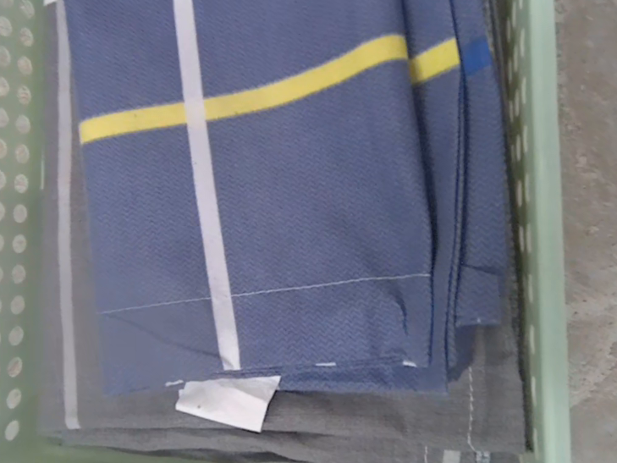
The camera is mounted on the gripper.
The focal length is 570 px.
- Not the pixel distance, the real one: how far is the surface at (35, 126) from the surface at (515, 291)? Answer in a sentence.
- It comes to 25.8 centimetres.
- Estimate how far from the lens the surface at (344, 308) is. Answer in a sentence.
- I'd estimate 20.7 centimetres.
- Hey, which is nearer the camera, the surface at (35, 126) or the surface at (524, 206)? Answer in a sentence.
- The surface at (524, 206) is closest.
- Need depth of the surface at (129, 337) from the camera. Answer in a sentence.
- That's 23.1 centimetres.
